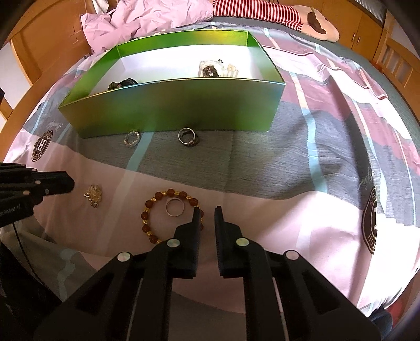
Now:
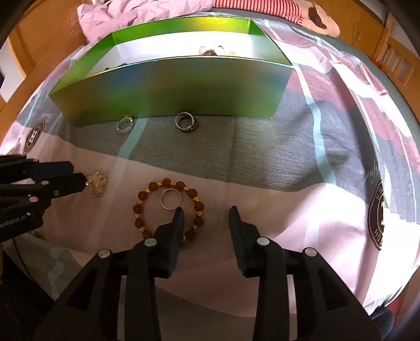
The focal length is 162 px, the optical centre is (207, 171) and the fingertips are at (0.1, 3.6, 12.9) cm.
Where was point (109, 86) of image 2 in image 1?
[116, 104]
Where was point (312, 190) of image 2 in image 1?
[303, 198]
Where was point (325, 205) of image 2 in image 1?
[316, 212]
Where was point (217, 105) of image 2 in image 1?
[217, 121]
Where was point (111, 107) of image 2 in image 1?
[118, 121]
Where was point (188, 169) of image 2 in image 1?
[190, 180]
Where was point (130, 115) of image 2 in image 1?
[136, 129]
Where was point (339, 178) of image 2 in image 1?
[331, 186]
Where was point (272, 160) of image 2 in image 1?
[267, 172]
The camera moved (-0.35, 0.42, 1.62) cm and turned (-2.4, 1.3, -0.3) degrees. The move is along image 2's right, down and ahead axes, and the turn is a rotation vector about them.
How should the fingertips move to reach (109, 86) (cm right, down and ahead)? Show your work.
Match in image 1: (116, 104)
Lens distortion: too large to triangulate
Depth by eye ≈ 12.2 cm
Right of the camera ≈ -9.6 cm
Down from the camera ≈ -8.3 cm
From the fingertips = (right, down, depth) - fingertips = (-9.6, -8.3, 12.2) - (0.1, 3.6, 12.9) = (-9.7, -11.9, -0.7) cm
Is that point where the fingertips would close? no
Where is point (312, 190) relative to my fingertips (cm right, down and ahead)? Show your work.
Match in image 1: (303, 198)
Lens distortion: too large to triangulate
Depth by eye ≈ 11.9 cm
Right of the camera ≈ 9.2 cm
Down from the camera ≈ 1.7 cm
From the fingertips = (right, down, depth) - fingertips = (9.2, 1.7, 11.9) - (0.1, 3.6, 12.9) = (9.1, -1.9, -1.0) cm
Is that point where the fingertips would close? no
